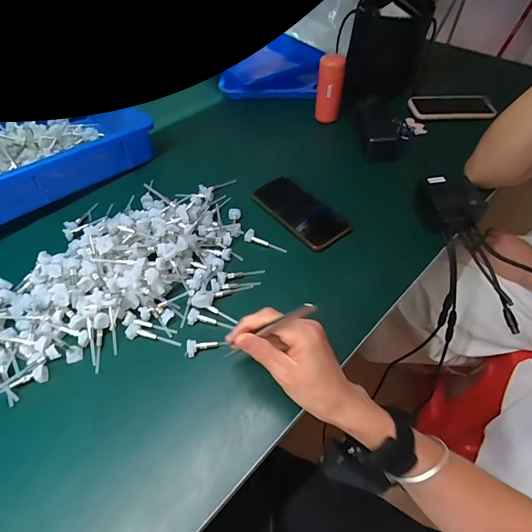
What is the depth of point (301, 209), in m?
0.52
